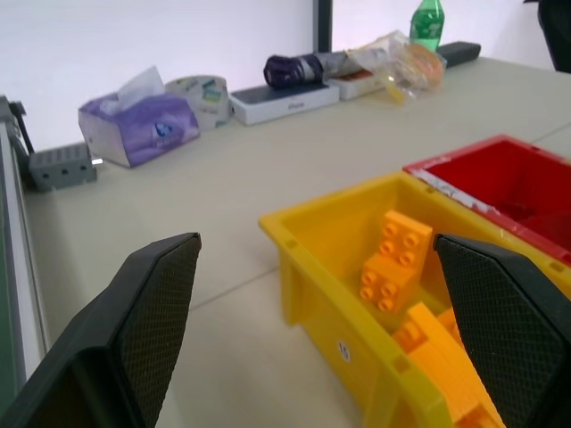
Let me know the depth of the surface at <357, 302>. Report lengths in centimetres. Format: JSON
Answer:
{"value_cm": 16.3}
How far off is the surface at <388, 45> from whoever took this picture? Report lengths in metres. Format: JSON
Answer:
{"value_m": 0.665}
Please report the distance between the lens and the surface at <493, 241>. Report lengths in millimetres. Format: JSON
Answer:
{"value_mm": 204}
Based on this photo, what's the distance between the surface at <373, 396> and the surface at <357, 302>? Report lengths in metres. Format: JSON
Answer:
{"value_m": 0.043}
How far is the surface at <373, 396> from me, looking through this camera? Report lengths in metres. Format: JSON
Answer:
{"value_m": 0.159}
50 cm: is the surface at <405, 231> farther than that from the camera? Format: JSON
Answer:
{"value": false}
